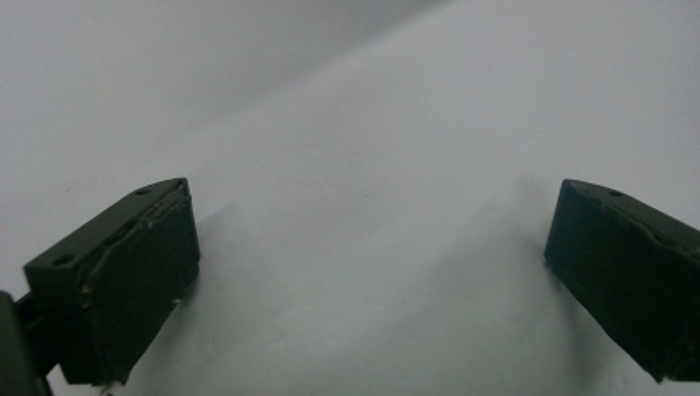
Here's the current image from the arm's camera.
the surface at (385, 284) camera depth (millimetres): 96
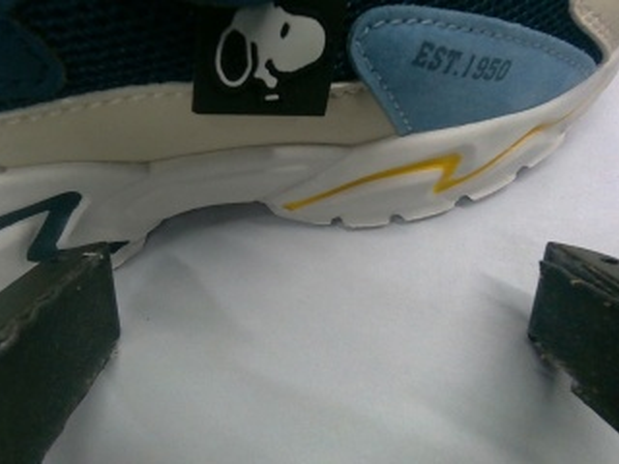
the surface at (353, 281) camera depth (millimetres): 101
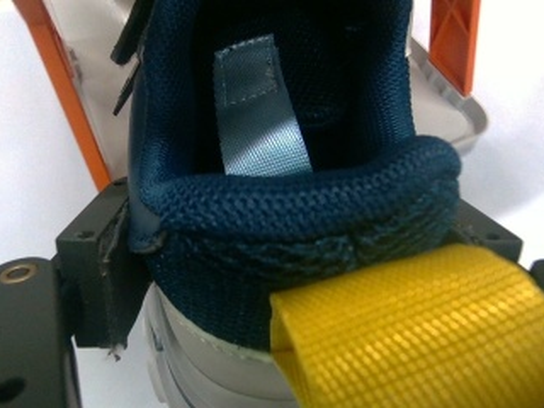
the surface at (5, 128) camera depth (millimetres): 210
